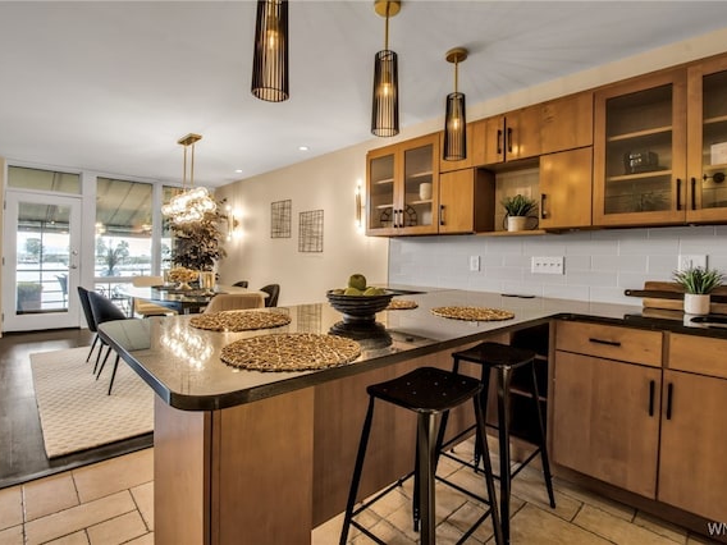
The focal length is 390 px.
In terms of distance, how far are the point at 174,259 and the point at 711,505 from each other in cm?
646

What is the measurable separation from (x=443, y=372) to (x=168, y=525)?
1005 mm

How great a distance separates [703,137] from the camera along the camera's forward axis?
1.85 m

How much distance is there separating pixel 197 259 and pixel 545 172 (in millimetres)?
5305

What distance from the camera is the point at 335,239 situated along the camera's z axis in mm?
4461

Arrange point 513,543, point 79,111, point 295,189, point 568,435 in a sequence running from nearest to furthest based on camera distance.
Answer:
point 513,543 → point 568,435 → point 79,111 → point 295,189

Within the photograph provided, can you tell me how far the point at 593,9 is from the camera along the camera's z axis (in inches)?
74.9

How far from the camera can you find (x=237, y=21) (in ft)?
7.00

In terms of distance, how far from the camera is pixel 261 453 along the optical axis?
1.02 m

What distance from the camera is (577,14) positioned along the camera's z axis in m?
1.94

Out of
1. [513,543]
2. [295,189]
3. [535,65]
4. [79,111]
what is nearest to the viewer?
[513,543]

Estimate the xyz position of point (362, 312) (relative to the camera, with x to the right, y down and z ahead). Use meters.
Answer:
(0.00, 0.15, 1.43)

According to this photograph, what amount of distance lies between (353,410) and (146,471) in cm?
132

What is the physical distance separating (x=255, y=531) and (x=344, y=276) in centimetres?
342

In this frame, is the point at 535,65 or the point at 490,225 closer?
the point at 535,65

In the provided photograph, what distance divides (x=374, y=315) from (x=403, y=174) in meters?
2.04

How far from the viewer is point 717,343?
1531mm

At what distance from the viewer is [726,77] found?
1.81 meters

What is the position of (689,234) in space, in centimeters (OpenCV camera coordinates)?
(178, -21, 210)

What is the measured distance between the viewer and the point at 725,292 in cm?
190

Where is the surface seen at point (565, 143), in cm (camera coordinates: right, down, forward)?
(120, -77, 231)

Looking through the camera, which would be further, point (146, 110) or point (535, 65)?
point (146, 110)

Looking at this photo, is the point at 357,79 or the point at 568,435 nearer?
the point at 568,435
